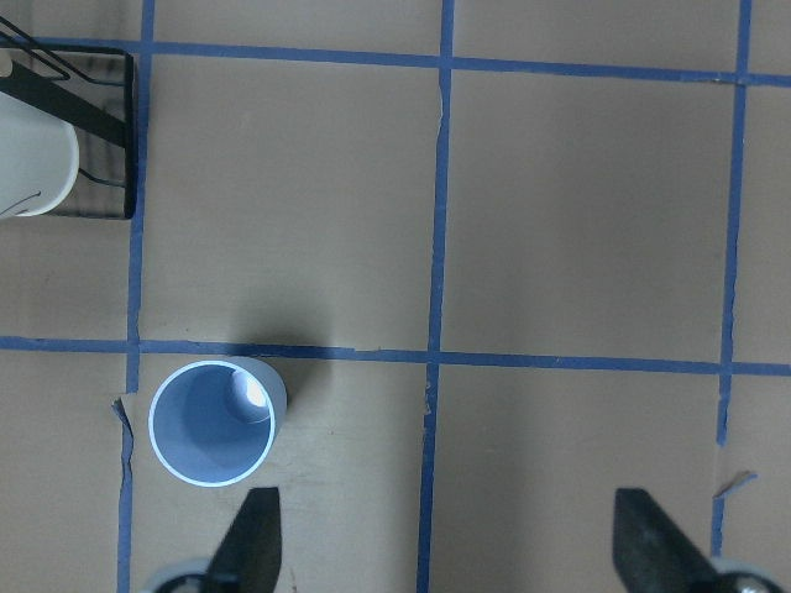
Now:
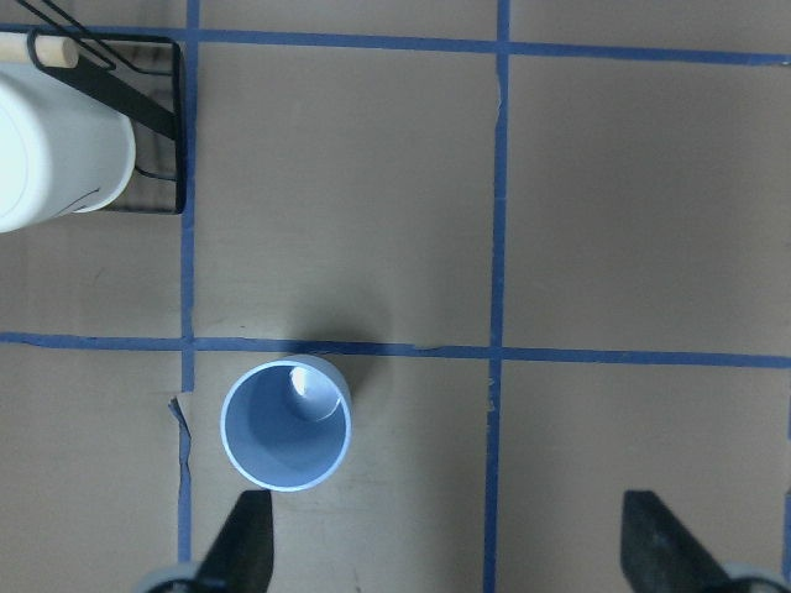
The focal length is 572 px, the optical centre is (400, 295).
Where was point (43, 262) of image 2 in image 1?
out of view
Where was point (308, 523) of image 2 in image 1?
hidden
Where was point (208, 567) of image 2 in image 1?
on the gripper
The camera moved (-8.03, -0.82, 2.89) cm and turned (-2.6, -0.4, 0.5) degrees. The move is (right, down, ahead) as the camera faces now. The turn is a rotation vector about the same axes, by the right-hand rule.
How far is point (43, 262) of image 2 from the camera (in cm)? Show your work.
Match in image 1: out of view, so can't triangulate
Estimated depth ≈ 43.0 cm
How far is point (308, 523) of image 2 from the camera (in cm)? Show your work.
Match in image 1: hidden, so can't triangulate
Estimated depth ≈ 44.5 cm
